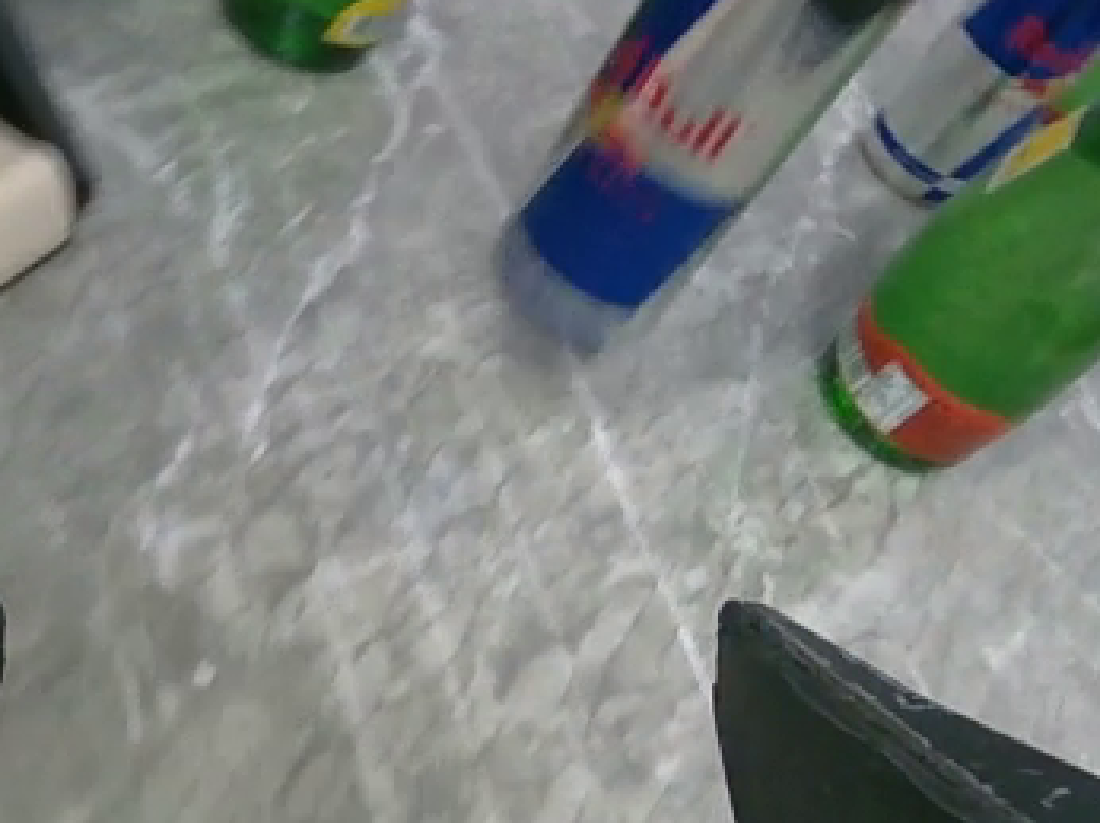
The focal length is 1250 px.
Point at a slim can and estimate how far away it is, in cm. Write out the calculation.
Location: (720, 71)
Edges: (622, 38), (793, 142)
Apparent span = sqrt((793 - 622)^2 + (142 - 38)^2) = 200 px
Physical span: about 4.7 cm
Distance = focal length * physical span / apparent span = 1250 * 4.7 / 200 = 29.4 cm
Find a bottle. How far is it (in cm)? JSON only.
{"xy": [1031, 274], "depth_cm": 36.0}
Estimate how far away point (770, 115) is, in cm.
28.5
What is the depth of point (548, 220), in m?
0.333
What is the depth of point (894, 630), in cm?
38.3
